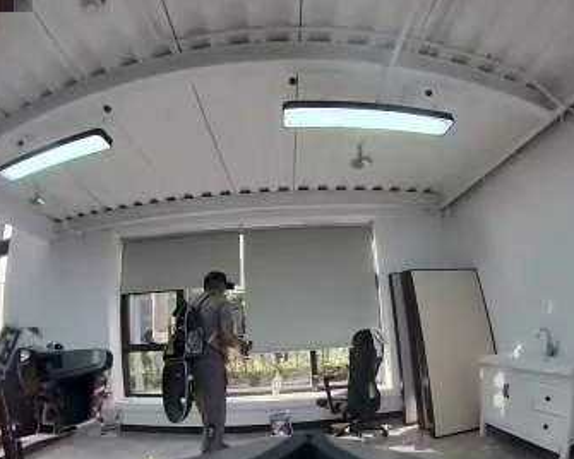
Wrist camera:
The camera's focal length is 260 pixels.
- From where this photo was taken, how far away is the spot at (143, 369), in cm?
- 297.2 cm
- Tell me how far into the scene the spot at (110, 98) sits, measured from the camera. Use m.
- 1.685 m
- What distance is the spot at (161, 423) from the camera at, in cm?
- 243.4 cm
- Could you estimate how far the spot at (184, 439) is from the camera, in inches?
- 88.0 in
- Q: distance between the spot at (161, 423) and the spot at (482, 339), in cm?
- 395.3 cm
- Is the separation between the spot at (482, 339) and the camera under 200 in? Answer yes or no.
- Yes
